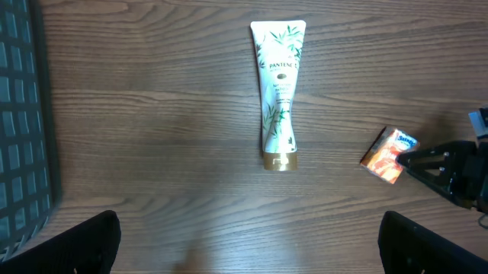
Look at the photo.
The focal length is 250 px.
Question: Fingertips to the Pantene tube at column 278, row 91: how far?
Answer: About 26.8 cm.

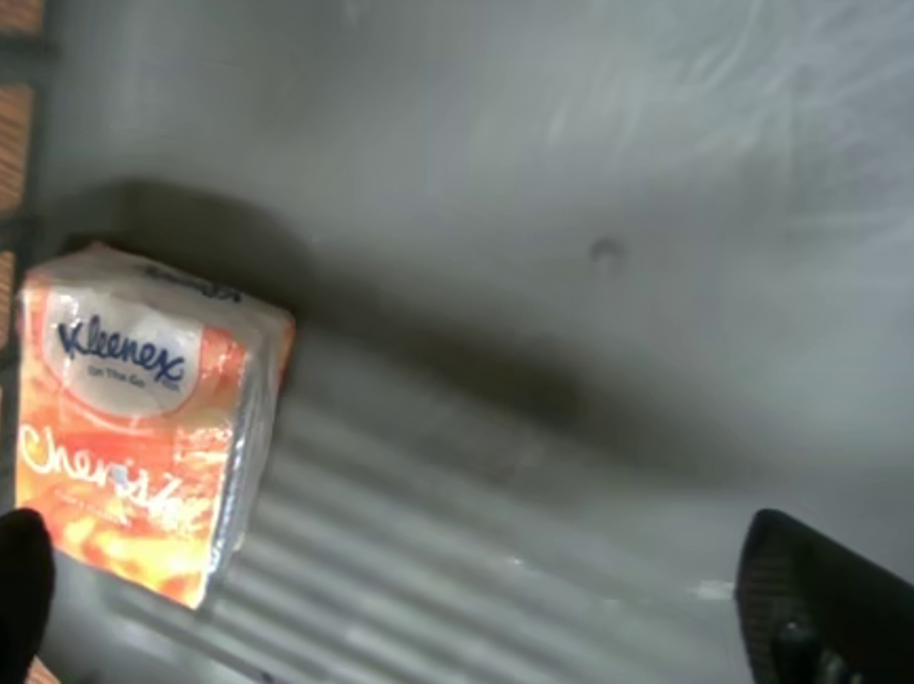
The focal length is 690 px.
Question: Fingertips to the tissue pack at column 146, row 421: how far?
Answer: About 6.8 cm.

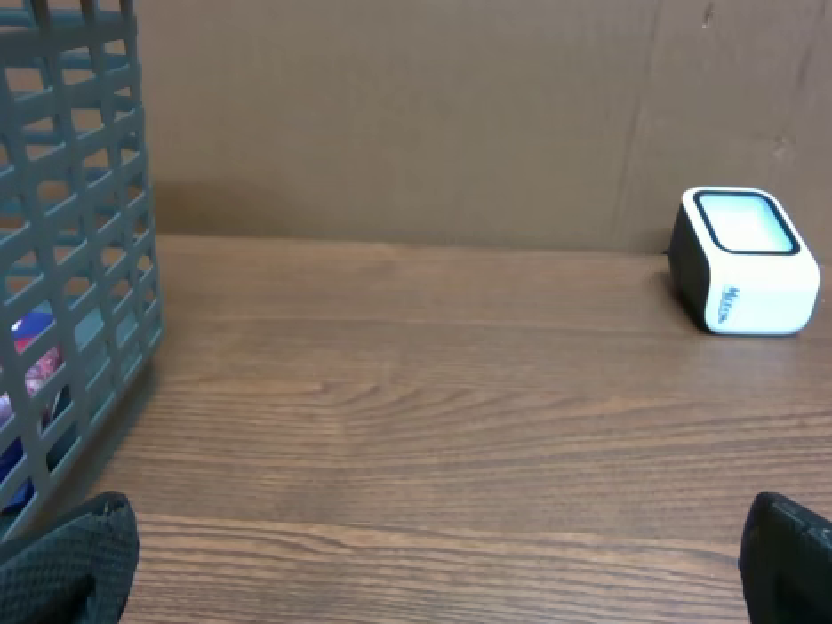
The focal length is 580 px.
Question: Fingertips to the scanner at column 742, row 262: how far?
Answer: About 44.5 cm.

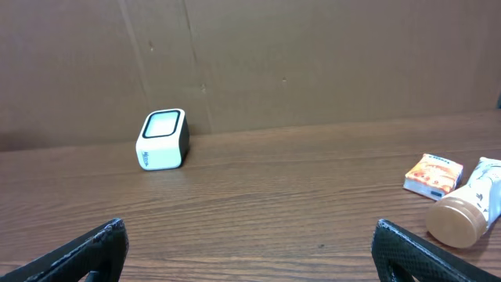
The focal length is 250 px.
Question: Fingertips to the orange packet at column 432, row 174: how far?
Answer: About 36.4 cm.

